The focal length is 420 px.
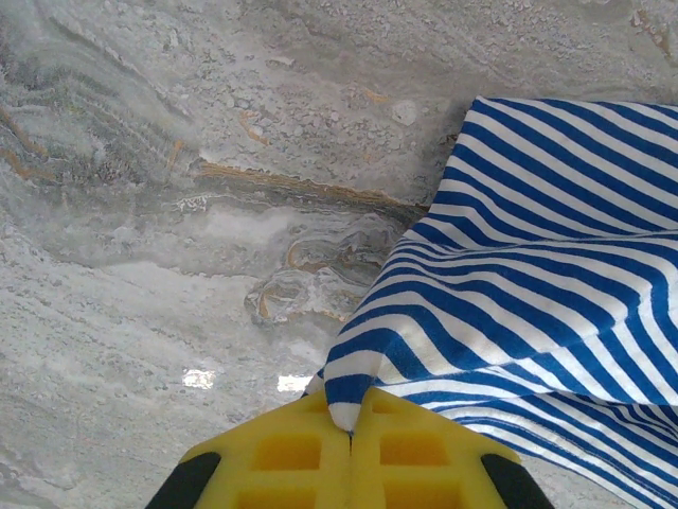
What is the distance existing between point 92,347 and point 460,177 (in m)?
0.175

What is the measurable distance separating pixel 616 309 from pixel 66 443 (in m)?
0.233

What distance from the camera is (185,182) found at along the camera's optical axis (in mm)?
171

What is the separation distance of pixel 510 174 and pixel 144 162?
0.146 metres

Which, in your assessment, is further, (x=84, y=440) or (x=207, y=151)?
(x=84, y=440)

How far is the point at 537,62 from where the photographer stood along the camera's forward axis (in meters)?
0.173

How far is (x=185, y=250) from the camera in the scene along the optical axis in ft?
0.582

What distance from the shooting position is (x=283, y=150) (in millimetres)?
171

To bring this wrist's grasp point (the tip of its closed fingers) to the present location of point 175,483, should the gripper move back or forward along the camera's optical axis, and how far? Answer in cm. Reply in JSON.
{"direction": "back", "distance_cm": 3.7}

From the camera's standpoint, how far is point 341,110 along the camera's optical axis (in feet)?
0.557

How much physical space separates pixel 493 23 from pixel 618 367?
0.454 feet

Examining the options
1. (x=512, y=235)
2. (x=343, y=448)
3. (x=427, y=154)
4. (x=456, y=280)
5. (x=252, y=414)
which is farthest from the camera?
(x=252, y=414)

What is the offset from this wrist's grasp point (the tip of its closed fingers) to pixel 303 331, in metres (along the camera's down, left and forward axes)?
(0.000, 0.020, 0.099)

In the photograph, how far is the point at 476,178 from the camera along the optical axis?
0.164 meters

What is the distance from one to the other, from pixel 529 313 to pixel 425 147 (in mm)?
91

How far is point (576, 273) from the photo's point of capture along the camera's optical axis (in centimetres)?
11.8

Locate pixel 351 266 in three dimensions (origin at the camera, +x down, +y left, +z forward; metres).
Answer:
(0.005, -0.003, 0.187)

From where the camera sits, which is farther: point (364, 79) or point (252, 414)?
point (252, 414)

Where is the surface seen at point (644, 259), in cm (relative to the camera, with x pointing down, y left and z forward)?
(0.1, -8.7, 11.9)

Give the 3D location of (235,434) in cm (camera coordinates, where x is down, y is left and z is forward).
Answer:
(3.0, 1.8, 6.9)

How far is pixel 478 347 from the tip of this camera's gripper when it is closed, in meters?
0.037

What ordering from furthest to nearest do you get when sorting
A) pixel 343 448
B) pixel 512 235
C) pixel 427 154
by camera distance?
pixel 427 154, pixel 512 235, pixel 343 448

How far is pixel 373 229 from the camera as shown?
18.4cm

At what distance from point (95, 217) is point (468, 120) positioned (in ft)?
0.520

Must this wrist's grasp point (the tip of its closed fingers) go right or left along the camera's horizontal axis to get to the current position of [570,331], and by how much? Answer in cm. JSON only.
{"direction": "right", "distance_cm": 5.8}

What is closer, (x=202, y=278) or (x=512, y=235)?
(x=512, y=235)

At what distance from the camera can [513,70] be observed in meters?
0.173
